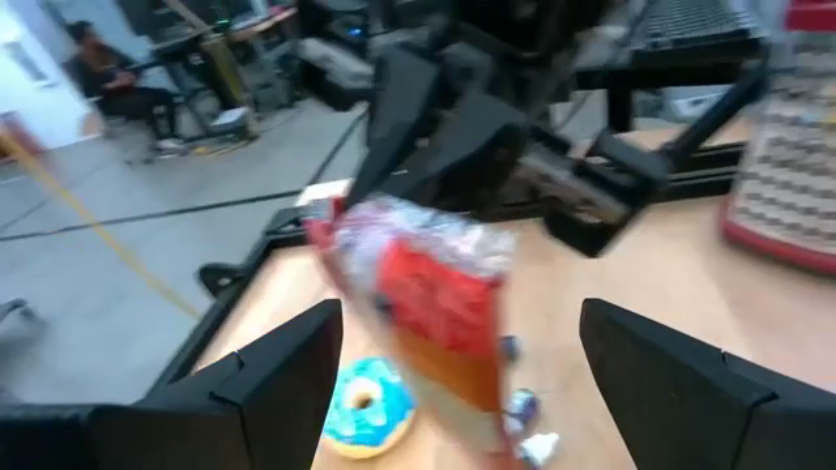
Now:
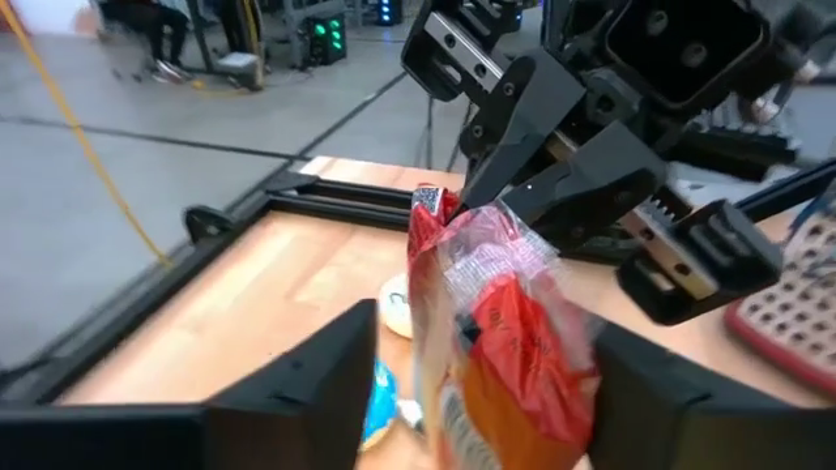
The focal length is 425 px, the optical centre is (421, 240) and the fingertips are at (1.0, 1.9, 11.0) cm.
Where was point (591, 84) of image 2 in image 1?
[447, 60]
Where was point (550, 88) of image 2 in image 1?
[407, 77]
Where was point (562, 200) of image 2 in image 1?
[439, 174]
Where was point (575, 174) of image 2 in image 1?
[445, 147]
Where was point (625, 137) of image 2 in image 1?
[484, 100]
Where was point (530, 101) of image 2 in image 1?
[391, 94]
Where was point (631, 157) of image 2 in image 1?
[492, 116]
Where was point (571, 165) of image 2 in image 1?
[439, 140]
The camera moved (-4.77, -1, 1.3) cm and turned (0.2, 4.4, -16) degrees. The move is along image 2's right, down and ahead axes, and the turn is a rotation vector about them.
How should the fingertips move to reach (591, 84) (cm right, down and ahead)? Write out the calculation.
In image 1: (447, 60)
Lens distortion: small
Corrected for the turn = (447, 60) rotated by (-0.2, -4.4, 16) degrees = (463, 72)
Shift in x = 463 - 591 = -128 px
Pixels from centre = 463 - 421 = 42 px
Depth = (focal length * move right - pixels from centre * move ahead) / shift = (425 * (-4.77) - 42 * 1.3) / (-128) = (-2027.25 - 54.6) / (-128) = -2081.85 / (-128) = 16.3 cm
Right of the camera = (x - centre x) * depth / focal length = (591 - 421) * 16.3 / 425 = 6.5 cm
Down from the camera = (y - centre y) * depth / focal length = (84 - 240) * 16.3 / 425 = -6.0 cm
From the fingertips = (right, down, depth) - fingertips = (6.5, -6.0, 16.3) - (1.0, 1.9, 11.0) = (5.5, -7.9, 5.3) cm
Between the fingers? no
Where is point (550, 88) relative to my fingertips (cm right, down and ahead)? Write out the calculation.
In image 1: (407, 77)
Lens distortion: small
Corrected for the turn = (407, 77) rotated by (-0.2, -4.4, 16) degrees = (420, 76)
Shift in x = 420 - 550 = -130 px
Pixels from centre = 420 - 421 = -1 px
Depth = (focal length * move right - pixels from centre * move ahead) / shift = (425 * (-4.77) - (-1) * 1.3) / (-130) = (-2027.25 - (-1.3)) / (-130) = -2025.95 / (-130) = 15.6 cm
Right of the camera = (x - centre x) * depth / focal length = (550 - 421) * 15.6 / 425 = 4.7 cm
Down from the camera = (y - centre y) * depth / focal length = (88 - 240) * 15.6 / 425 = -5.6 cm
From the fingertips = (right, down, depth) - fingertips = (4.7, -5.6, 15.6) - (1.0, 1.9, 11.0) = (3.7, -7.5, 4.6) cm
Between the fingers? no
